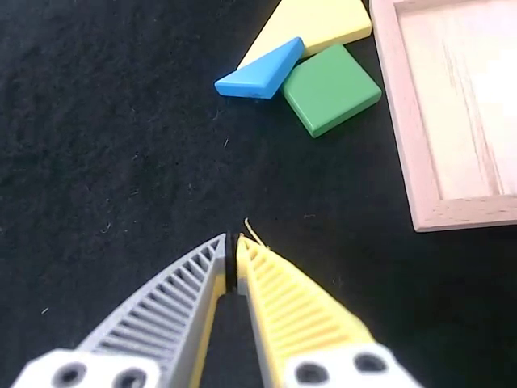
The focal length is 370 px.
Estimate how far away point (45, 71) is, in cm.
22.0
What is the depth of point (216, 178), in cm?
17.6
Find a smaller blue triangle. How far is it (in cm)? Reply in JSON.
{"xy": [257, 80], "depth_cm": 17.2}
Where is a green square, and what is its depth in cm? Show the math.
Pixel: (327, 89)
Edges: (293, 109), (362, 68)
Apparent size = √((362 − 293)² + (109 − 68)²) = 80 px
Real size ≈ 3.7 cm
Distance from the camera = focal length × real size ÷ apparent size = 370 × 3.7 ÷ 80 = 17.1 cm
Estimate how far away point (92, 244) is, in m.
0.178
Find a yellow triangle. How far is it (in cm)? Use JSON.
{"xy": [324, 23], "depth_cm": 18.4}
